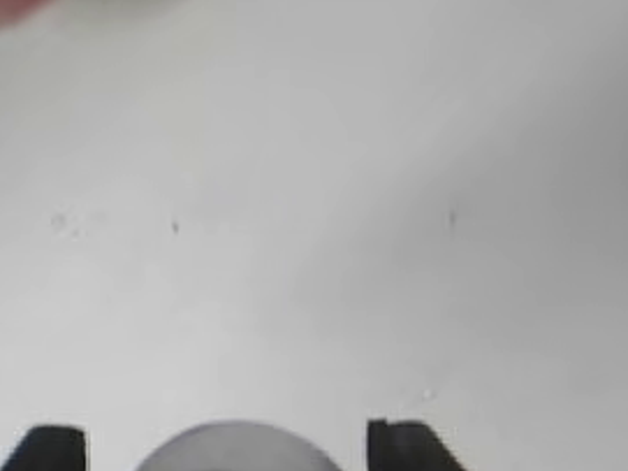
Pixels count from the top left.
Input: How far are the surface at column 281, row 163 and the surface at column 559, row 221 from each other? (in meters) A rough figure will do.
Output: 0.07 meters
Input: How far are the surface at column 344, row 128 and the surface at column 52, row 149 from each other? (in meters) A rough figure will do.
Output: 0.08 meters
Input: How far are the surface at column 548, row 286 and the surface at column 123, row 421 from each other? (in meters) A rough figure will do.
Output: 0.11 meters
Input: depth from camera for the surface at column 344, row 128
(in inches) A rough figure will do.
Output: 11 inches
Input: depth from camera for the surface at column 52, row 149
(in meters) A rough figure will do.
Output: 0.30 meters
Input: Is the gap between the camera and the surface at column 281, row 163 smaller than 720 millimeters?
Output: yes
